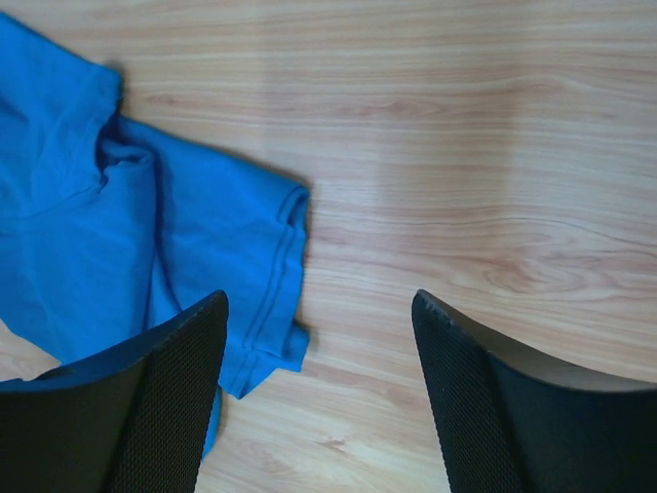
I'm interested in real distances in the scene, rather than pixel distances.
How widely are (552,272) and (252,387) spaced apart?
0.22 m

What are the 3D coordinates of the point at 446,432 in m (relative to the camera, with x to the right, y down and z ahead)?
(0.034, 0.052, 0.109)

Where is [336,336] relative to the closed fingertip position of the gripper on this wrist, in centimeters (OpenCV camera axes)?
(0.9, 4.0, 11.2)

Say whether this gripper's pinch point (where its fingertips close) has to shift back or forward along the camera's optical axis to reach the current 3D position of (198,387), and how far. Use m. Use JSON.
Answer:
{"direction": "back", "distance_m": 0.038}

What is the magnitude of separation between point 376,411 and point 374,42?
0.23 metres

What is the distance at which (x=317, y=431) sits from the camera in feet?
0.97

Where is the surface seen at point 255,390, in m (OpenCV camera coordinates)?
(-0.053, 0.113, 0.307)

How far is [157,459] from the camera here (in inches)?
3.34

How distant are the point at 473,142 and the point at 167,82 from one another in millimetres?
185

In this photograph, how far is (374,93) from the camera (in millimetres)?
203

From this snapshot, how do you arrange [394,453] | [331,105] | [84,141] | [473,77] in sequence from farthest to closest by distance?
[394,453], [84,141], [331,105], [473,77]

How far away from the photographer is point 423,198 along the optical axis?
212 mm

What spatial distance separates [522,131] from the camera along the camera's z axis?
18.5 cm

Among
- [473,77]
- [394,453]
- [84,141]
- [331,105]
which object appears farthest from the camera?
[394,453]

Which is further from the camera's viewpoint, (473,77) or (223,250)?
(223,250)

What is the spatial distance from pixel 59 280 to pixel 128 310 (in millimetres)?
62

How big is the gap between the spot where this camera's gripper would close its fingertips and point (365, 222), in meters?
0.09

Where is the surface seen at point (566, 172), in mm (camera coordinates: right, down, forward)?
(113, -34, 183)

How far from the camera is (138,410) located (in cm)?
7.6

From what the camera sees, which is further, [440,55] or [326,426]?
[326,426]

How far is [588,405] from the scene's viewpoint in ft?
0.17

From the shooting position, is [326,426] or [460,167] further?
[326,426]

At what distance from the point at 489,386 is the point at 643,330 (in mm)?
167

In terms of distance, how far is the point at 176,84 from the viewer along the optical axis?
0.24 m

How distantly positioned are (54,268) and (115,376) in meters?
0.26

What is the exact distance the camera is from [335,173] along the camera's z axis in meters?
0.23

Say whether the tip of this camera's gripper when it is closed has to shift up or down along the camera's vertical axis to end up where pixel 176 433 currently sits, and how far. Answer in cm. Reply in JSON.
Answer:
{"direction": "down", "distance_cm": 2.5}
